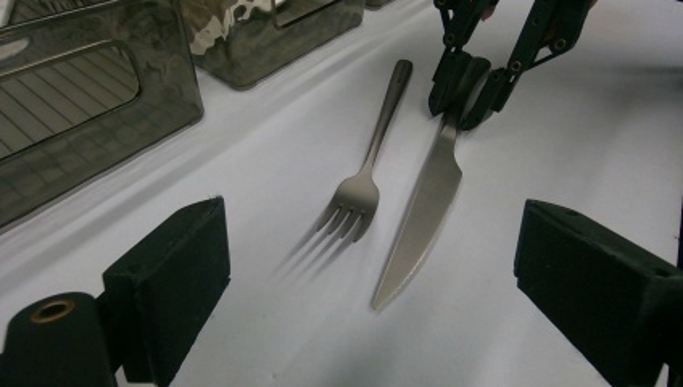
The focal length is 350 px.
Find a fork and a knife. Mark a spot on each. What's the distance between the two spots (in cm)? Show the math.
Fork: at (351, 207), depth ≈ 18.4 cm
Knife: at (440, 178), depth ≈ 20.2 cm
Offset across the image ≈ 5.4 cm
Depth offset = 20.2 - 18.4 = 1.8 cm
Distance = sqrt(offset across the image^2 + depth offset^2) = sqrt(5.4^2 + 1.8^2) = 5.7 cm
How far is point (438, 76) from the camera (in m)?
0.23
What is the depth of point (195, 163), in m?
0.20
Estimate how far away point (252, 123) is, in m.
0.22
